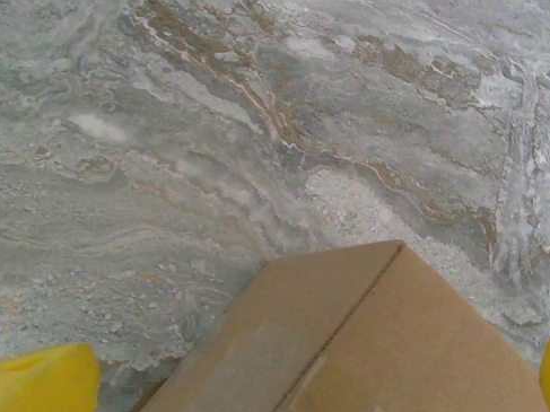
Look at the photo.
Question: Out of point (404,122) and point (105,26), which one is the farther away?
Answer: point (404,122)

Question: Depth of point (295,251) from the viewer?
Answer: approx. 0.299 metres

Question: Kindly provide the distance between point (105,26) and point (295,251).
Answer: approx. 0.189 metres

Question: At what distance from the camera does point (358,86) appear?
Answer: approx. 0.333 metres

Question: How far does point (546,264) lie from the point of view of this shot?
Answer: approx. 0.357 metres

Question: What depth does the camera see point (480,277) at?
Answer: approx. 0.336 metres

